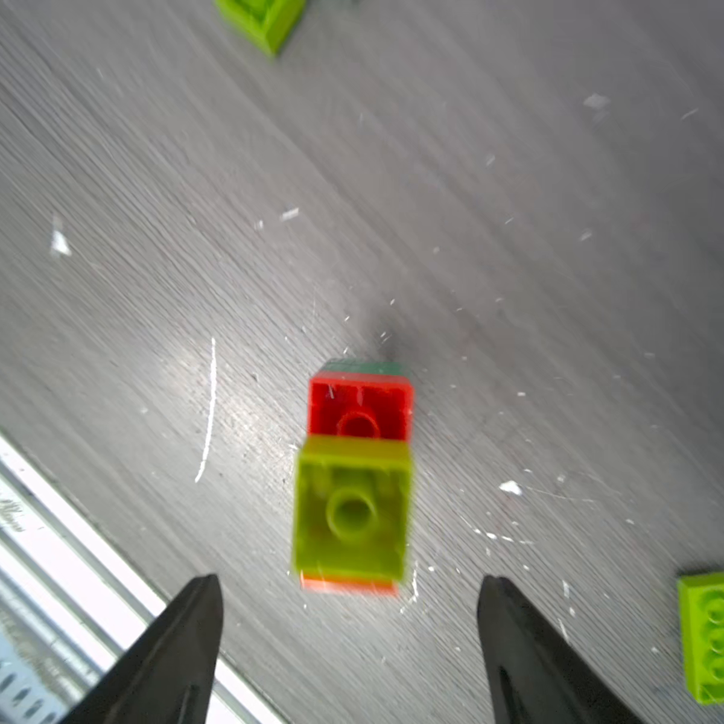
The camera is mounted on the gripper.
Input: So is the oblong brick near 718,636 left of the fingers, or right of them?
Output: Right.
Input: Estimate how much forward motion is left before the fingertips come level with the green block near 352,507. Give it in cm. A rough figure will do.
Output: 2 centimeters.
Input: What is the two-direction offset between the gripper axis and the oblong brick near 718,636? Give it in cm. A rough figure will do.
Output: 19 centimeters right and 13 centimeters down.
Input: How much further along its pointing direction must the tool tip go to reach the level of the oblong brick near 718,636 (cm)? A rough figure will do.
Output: 7 centimeters.
